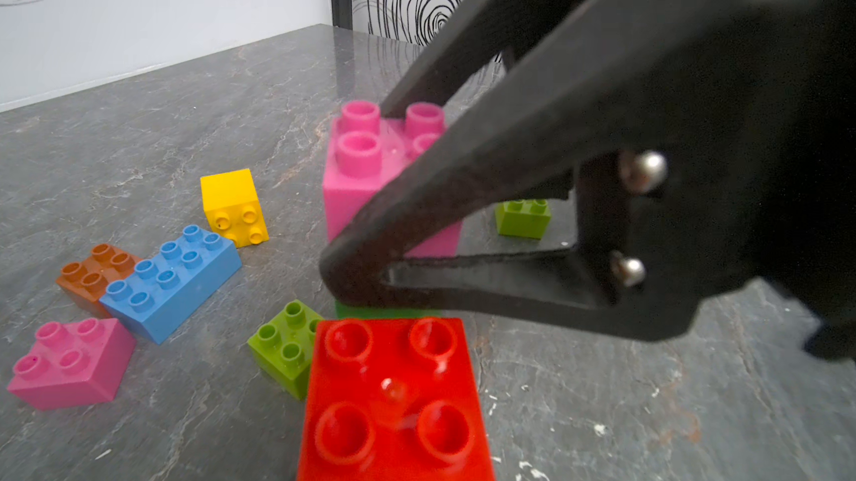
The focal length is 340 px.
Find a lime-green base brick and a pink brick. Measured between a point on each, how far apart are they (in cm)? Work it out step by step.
Lime-green base brick: at (283, 340), depth ≈ 15.8 cm
Pink brick: at (71, 369), depth ≈ 14.2 cm
Gap across the image ≈ 8.5 cm
Depth gap = 15.8 - 14.2 = 1.6 cm
Total distance = √(gap across the image² + depth gap²) = √(8.5² + 1.6²) = 8.6 cm
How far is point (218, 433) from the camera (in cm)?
14.8
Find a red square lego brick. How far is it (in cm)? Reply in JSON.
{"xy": [396, 468], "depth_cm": 5.6}
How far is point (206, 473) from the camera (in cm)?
13.8
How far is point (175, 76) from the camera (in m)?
0.43
